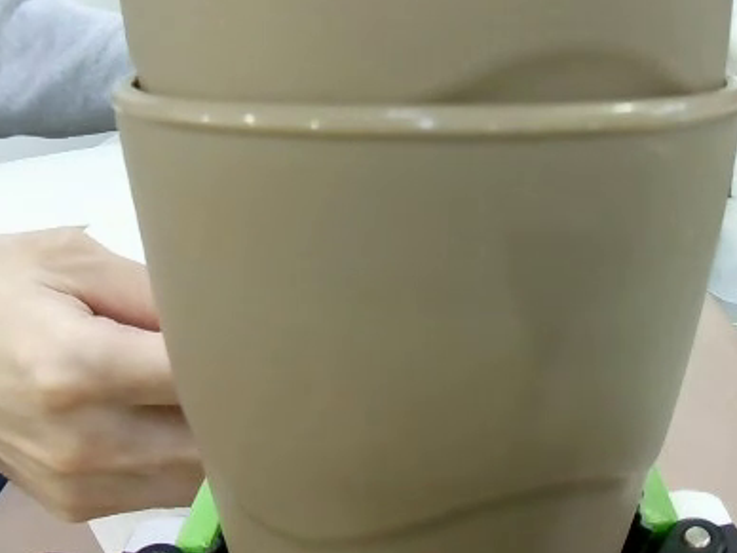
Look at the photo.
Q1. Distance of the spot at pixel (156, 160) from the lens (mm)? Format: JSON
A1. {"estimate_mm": 65}

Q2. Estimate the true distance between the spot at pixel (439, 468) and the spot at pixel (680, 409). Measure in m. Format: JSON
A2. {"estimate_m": 0.47}

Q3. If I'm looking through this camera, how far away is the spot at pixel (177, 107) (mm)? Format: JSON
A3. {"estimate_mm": 62}

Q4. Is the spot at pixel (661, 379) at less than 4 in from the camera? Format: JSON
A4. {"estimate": true}

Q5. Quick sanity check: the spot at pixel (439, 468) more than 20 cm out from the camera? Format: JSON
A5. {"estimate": false}

